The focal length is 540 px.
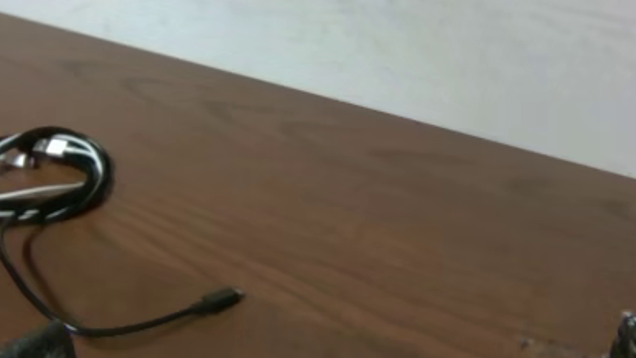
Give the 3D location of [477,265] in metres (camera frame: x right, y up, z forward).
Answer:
(0.123, -0.066, 0.407)

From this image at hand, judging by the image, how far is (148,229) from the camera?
0.398 m

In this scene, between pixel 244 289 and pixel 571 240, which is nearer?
pixel 244 289

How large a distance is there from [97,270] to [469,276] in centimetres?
26.1

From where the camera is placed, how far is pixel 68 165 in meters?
0.451

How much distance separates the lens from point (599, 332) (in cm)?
35.8

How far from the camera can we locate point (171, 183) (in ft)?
1.491

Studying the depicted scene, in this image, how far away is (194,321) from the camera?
1.072ft

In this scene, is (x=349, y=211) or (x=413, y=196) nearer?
(x=349, y=211)

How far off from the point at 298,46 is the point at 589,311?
0.429m

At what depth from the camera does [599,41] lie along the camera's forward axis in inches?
20.62

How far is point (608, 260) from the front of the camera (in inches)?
17.07

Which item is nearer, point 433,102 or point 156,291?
point 156,291

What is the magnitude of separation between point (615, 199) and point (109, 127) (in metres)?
0.508

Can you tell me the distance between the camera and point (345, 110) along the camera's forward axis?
0.630m

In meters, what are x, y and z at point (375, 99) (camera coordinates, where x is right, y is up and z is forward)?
(0.069, 0.095, 0.638)

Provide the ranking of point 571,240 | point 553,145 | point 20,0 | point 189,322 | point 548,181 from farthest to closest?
point 20,0 → point 553,145 → point 548,181 → point 571,240 → point 189,322

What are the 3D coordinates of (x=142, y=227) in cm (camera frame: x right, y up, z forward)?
(-13.0, -3.6, 39.9)

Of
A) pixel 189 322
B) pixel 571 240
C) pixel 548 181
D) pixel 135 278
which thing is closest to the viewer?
pixel 189 322

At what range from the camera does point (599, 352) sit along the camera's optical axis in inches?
13.45

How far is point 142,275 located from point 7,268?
0.083 metres

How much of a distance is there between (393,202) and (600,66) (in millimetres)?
266

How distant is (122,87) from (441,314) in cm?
44.4
